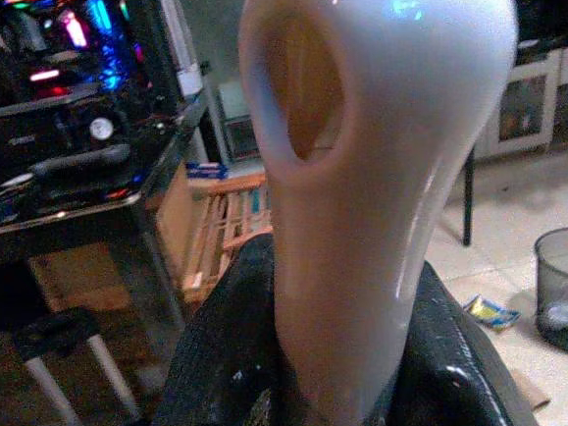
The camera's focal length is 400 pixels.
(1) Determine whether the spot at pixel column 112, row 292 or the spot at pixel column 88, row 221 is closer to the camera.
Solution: the spot at pixel column 88, row 221
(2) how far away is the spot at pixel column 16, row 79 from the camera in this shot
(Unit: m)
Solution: approximately 1.096 meters
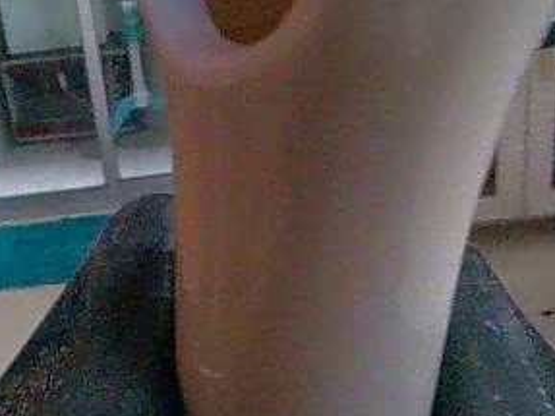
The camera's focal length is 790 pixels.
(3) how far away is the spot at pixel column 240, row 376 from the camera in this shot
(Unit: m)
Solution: approximately 0.057 meters
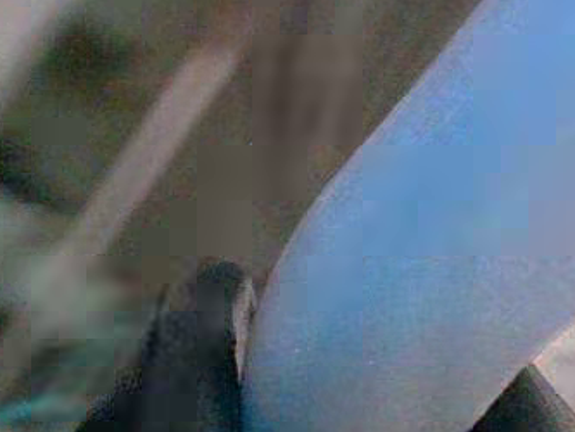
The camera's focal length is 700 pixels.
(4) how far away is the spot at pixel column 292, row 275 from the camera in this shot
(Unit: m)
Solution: approximately 0.063 meters
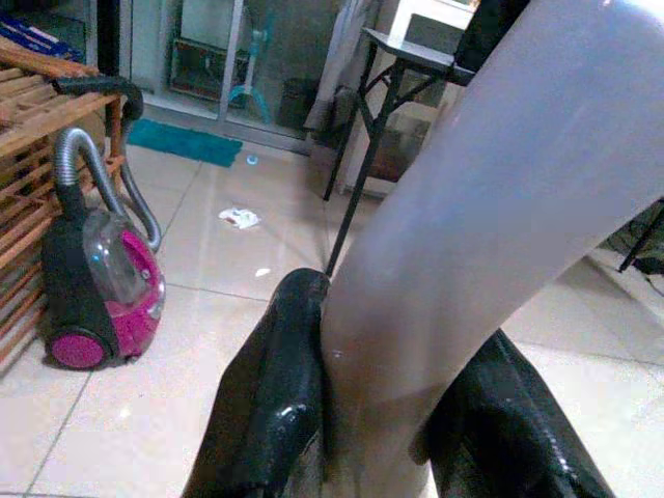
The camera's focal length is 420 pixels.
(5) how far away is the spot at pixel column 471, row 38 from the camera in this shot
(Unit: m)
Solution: approximately 0.991 meters
